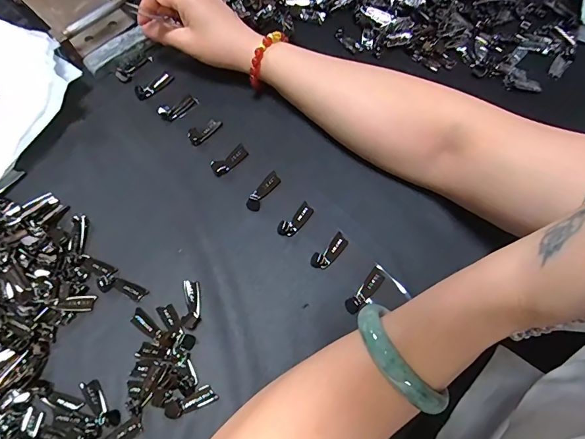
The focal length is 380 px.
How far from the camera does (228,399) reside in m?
0.287

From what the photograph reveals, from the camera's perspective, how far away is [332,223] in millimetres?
342

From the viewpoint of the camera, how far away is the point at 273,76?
0.362 meters

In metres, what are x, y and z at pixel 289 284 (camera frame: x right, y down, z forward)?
(-0.002, 0.054, 0.321)

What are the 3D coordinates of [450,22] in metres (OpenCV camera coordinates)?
(0.165, -0.206, 0.400)

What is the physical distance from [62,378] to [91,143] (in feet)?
0.696

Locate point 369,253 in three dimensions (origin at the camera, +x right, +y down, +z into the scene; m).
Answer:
(0.066, 0.029, 0.328)

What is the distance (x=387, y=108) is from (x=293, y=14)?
0.640 ft

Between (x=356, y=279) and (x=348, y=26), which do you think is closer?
(x=356, y=279)

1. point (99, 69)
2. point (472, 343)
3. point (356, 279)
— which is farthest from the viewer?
point (99, 69)

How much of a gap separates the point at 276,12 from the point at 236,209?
0.788ft

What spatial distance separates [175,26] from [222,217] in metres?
0.191

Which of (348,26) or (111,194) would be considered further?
(348,26)

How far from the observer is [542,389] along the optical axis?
24.7 centimetres

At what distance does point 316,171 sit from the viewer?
0.360 meters

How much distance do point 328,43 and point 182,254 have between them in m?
0.272

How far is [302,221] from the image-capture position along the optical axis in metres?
0.343

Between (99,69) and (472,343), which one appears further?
(99,69)

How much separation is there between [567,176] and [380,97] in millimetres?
145

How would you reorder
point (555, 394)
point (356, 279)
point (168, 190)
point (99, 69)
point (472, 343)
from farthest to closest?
1. point (99, 69)
2. point (168, 190)
3. point (356, 279)
4. point (555, 394)
5. point (472, 343)

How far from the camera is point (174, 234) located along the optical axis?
1.113ft

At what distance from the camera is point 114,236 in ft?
1.120

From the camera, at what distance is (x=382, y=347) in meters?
0.191
